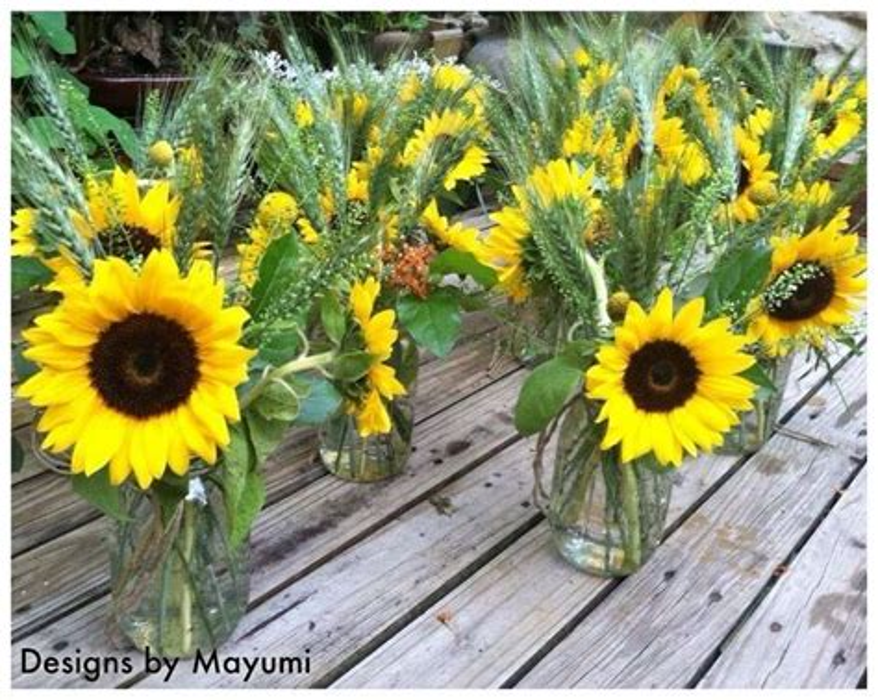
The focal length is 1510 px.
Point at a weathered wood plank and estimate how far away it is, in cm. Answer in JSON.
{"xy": [517, 600], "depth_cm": 121.6}
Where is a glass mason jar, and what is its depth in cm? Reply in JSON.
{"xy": [176, 569], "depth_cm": 109.6}
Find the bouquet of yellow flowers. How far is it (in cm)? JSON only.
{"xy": [658, 262], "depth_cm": 109.0}
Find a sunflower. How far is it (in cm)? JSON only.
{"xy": [137, 369], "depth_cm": 94.9}
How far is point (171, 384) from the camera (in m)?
0.957
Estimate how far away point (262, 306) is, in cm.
102.0
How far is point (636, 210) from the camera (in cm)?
106.9
